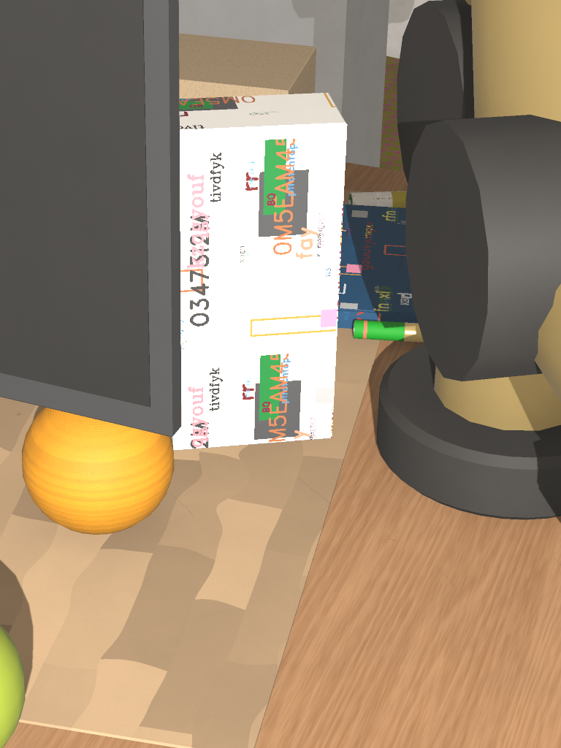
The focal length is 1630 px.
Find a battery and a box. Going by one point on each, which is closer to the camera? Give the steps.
Battery: at (387, 331), depth ≈ 90.7 cm
Box: at (259, 267), depth ≈ 76.7 cm
Compare the depths: 76.7 < 90.7
Closer: box
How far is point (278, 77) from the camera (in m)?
1.043
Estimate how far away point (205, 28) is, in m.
2.908
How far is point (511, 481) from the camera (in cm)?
75.4
